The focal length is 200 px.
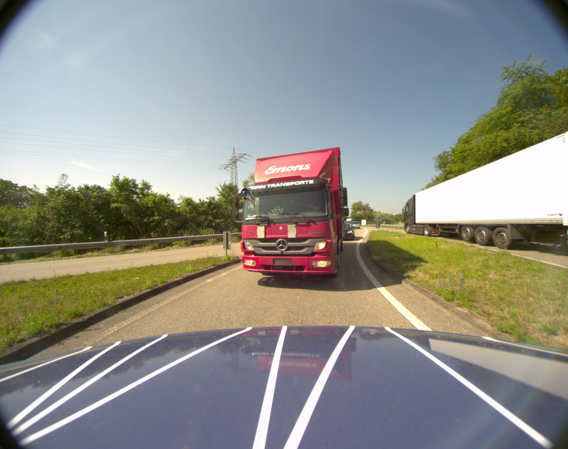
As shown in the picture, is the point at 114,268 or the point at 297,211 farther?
the point at 114,268

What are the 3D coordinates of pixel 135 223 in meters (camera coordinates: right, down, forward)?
(-15.11, -0.31, 20.17)

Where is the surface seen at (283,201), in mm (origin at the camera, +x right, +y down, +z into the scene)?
(-33, -728, 5795)

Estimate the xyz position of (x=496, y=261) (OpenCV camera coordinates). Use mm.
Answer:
(6897, 1123, 6522)

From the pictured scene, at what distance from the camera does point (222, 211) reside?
999 inches

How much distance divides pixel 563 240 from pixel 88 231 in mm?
30957

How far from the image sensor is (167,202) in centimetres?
1847

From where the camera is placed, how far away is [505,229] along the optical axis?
863 cm

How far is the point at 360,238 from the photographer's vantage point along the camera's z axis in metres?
17.8

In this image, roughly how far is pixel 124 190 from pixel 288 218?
16.7 meters

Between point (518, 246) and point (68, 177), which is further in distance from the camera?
point (68, 177)

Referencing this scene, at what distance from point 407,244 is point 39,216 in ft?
84.2

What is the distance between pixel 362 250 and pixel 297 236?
7920mm

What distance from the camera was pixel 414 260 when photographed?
6477mm

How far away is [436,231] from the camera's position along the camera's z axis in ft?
51.2

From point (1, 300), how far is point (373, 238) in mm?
17110

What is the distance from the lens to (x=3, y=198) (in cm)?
6910

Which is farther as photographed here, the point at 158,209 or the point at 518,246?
the point at 158,209

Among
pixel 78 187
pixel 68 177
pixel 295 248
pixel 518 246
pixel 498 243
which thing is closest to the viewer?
pixel 295 248

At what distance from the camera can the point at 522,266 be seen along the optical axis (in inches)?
225

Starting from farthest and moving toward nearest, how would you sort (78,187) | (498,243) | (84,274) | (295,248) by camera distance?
(78,187) > (498,243) > (84,274) > (295,248)

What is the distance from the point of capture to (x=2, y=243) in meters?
15.4

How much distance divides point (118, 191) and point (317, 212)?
60.5 feet
